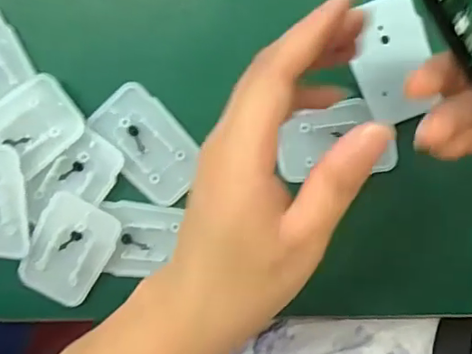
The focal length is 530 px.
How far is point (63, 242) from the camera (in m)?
0.308
